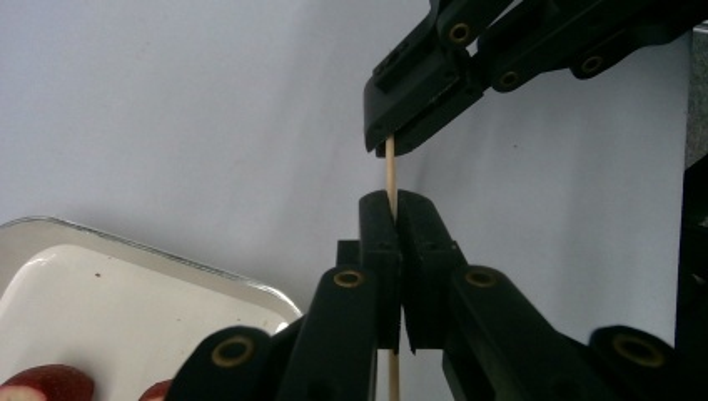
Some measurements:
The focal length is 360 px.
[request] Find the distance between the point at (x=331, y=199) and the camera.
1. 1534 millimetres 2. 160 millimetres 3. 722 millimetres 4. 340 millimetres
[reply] 2
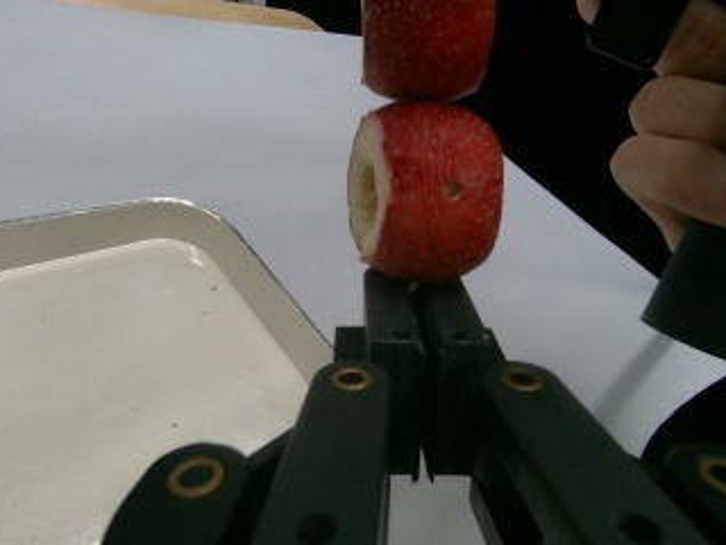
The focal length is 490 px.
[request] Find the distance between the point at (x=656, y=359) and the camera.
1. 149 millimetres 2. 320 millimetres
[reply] 2
